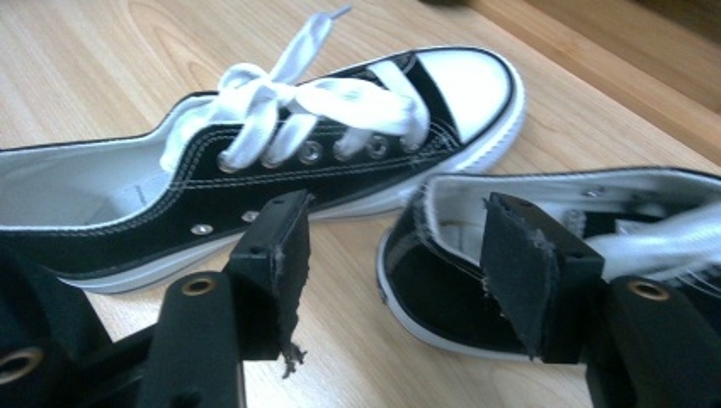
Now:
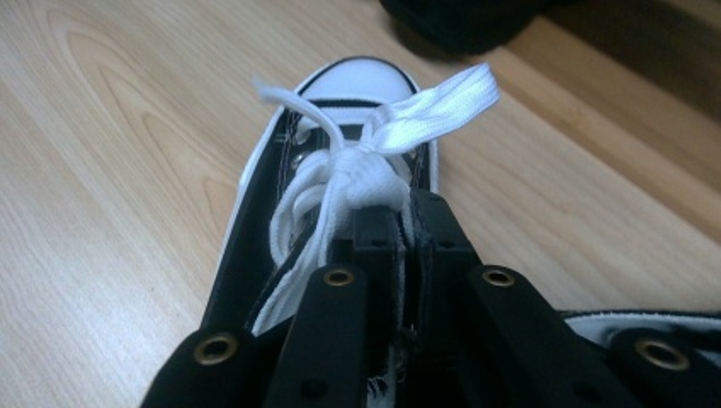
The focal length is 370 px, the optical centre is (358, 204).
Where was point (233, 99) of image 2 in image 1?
[262, 47]
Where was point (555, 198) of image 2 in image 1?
[544, 119]
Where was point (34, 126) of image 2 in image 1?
[108, 76]
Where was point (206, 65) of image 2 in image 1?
[239, 21]
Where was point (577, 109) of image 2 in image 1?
[571, 40]
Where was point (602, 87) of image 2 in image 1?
[600, 19]
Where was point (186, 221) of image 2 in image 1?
hidden
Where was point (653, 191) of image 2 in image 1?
[642, 110]
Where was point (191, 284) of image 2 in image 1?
hidden
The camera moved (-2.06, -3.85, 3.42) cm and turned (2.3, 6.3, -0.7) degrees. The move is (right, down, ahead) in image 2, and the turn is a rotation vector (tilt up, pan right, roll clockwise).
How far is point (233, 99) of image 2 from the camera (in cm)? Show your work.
Match in image 1: (262, 47)
Lens distortion: small
Without the rotation = (262, 47) rotated by (-2.3, -6.3, 0.7) degrees = (221, 58)
Disparity in y = 58 - 99 = -41 px
Pixels from centre = 58 - 204 = -146 px
Depth = (focal length * move down - pixels from centre * move ahead) / disparity = (370 * (-3.85) - (-146) * 3.42) / (-41) = (-1424.5 - (-499.32)) / (-41) = -925.18 / (-41) = 22.6 cm
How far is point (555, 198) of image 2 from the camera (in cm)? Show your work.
Match in image 1: (544, 119)
Lens distortion: small
Without the rotation = (544, 119) rotated by (-2.3, -6.3, 0.7) degrees = (495, 140)
Disparity in x = 495 - 555 = -60 px
Pixels from centre = 495 - 358 = 137 px
Depth = (focal length * move right - pixels from centre * move ahead) / disparity = (370 * (-2.06) - 137 * 3.42) / (-60) = (-762.2 - 468.54) / (-60) = -1230.74 / (-60) = 20.5 cm
